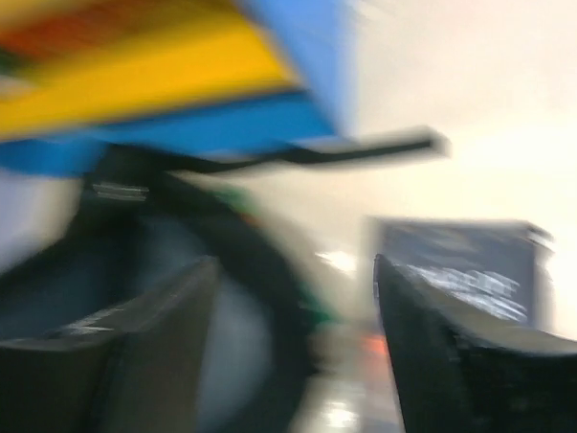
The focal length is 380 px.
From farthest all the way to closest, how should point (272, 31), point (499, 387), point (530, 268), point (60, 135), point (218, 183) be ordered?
point (60, 135)
point (218, 183)
point (530, 268)
point (272, 31)
point (499, 387)

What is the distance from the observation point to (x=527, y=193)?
1.118 feet

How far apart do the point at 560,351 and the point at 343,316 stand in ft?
1.137

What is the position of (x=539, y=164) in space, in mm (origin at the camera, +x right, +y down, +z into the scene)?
(235, -49, 342)

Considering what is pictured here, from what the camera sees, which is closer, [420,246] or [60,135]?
[420,246]

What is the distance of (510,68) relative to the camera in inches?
14.56

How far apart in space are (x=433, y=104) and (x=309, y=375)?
11.67 inches

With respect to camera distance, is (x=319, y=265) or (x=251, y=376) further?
(x=319, y=265)

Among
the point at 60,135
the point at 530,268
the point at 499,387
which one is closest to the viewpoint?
the point at 499,387

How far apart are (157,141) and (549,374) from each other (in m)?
0.531

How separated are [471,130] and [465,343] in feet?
1.169

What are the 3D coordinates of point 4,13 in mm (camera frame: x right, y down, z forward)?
(-180, -128, 242)

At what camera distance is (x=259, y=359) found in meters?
0.329

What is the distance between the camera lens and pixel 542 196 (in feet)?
1.101

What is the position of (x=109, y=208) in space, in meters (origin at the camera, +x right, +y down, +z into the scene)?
(-0.192, -0.009, 0.408)

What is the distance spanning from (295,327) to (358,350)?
0.079 metres

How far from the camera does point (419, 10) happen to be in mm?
422

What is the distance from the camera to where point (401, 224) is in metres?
0.366

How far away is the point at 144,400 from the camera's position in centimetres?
8.1

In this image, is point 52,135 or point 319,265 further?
point 52,135

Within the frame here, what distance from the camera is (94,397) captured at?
2.43 inches

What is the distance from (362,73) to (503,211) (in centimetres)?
21.7

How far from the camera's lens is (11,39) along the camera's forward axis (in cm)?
40.1
